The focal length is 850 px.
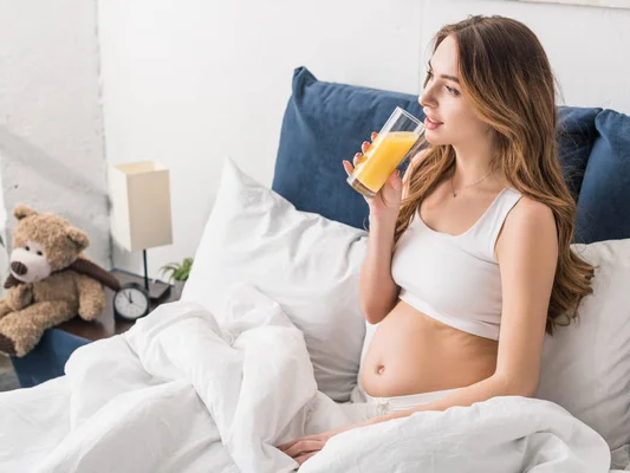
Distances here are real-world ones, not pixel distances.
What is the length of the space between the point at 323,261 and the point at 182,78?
1043mm

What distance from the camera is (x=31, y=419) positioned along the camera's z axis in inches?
61.7

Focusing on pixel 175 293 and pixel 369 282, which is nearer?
pixel 369 282

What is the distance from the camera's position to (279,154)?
6.97 ft

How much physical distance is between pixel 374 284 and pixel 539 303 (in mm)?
364

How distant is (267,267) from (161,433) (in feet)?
1.88

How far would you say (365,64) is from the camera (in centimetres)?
216

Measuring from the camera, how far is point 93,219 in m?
3.04

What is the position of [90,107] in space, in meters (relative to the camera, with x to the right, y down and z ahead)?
(-0.77, -0.44, 2.92)

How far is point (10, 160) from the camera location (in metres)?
2.73

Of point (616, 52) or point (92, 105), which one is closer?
point (616, 52)

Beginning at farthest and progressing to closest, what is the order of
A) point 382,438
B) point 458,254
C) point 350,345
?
point 350,345 > point 458,254 > point 382,438

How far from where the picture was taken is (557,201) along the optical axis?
4.76ft

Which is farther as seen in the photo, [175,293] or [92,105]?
[92,105]

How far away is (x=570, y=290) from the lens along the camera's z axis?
1.51 meters

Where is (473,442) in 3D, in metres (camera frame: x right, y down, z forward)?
(0.24, 0.31, 1.29)

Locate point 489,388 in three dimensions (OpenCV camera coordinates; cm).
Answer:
(29, 26, 144)

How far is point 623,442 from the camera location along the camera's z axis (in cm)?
152

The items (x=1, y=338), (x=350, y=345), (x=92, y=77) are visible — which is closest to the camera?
(x=350, y=345)

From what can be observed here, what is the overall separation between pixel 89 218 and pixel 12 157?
15.1 inches

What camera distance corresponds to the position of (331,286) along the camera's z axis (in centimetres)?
182

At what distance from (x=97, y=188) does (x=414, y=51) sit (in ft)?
4.68

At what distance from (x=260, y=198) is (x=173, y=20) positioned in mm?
889
